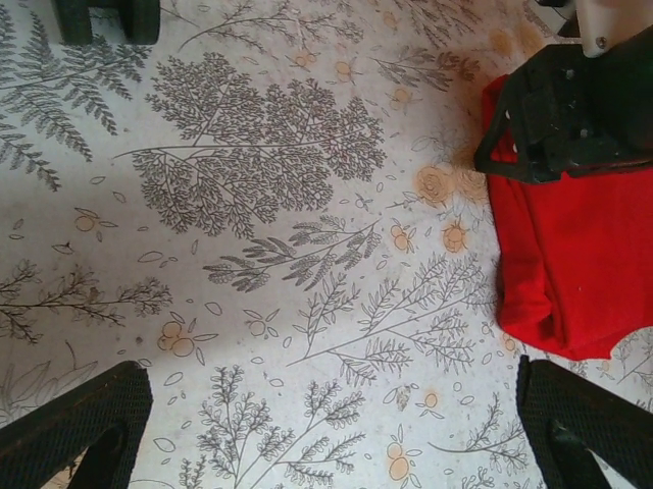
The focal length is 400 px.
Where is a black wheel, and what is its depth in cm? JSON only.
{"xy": [73, 17], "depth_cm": 16.4}
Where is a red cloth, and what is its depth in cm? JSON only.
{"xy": [574, 234], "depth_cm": 30.4}
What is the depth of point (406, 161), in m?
0.269
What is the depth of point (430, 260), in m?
0.259
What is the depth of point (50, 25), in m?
0.191
